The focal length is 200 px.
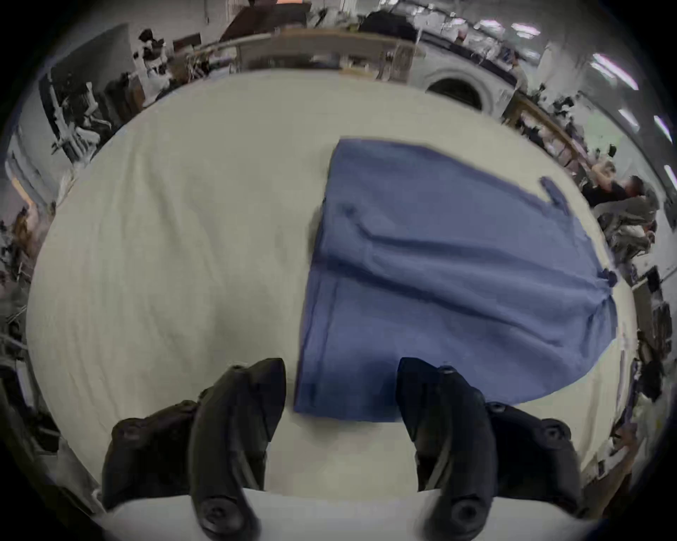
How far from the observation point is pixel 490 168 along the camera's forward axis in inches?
10.06

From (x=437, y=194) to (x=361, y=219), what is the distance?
100 mm

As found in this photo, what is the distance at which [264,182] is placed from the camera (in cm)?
17.7

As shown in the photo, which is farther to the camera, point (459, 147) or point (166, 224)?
point (459, 147)

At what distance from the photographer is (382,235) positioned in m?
0.16

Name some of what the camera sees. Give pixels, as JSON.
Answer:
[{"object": "shirt", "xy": [457, 292]}]

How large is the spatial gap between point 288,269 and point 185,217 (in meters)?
0.12

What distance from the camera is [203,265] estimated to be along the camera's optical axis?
0.461 feet

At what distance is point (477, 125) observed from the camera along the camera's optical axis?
0.38m

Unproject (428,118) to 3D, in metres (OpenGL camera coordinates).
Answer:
(0.189, 0.322, -0.315)

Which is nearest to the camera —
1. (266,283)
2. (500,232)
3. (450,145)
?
(266,283)

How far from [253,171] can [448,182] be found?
220 millimetres

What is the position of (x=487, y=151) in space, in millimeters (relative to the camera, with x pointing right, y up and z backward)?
(311, 251, -293)

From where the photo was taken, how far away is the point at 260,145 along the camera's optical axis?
0.676ft

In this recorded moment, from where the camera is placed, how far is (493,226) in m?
0.18

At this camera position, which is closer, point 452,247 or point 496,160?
point 452,247

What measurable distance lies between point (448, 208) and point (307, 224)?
0.14m

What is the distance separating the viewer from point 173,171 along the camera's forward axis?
0.18 metres
